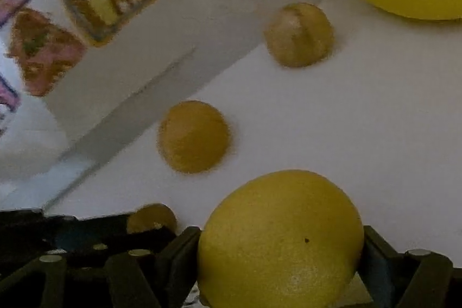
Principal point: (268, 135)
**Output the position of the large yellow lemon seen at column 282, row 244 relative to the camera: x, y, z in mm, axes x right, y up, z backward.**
(1, -31, -113)

